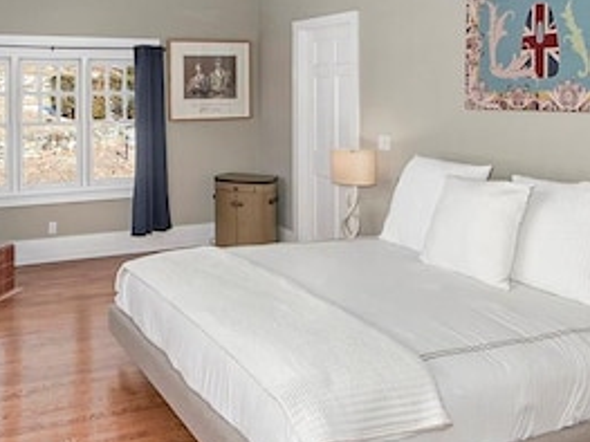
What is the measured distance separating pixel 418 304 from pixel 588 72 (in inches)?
62.6

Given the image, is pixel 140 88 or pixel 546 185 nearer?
pixel 546 185

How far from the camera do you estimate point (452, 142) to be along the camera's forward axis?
14.9ft

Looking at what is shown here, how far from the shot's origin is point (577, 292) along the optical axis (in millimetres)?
3246

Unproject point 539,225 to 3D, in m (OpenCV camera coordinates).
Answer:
(1.12, 0.00, 3.45)

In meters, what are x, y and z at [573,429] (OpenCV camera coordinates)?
(0.97, 0.72, 2.74)

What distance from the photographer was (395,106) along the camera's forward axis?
16.2ft

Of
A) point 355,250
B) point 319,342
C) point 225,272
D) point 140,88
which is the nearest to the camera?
point 319,342

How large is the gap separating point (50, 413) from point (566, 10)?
10.8ft

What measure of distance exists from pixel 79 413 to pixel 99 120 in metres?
3.44

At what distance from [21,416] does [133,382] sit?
60 cm

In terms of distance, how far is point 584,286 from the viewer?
324cm

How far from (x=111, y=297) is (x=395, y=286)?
2.42 m

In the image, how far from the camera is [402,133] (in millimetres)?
4908

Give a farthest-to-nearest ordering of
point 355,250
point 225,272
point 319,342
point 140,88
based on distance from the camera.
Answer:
1. point 140,88
2. point 355,250
3. point 225,272
4. point 319,342

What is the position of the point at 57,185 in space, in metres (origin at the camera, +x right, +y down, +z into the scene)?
(-2.12, -0.32, 5.90)

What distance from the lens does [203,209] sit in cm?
663

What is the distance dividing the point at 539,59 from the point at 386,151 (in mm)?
1403

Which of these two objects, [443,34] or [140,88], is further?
[140,88]

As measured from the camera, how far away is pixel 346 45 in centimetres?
544

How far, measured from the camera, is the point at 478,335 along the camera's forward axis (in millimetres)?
2766

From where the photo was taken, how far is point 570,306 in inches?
125
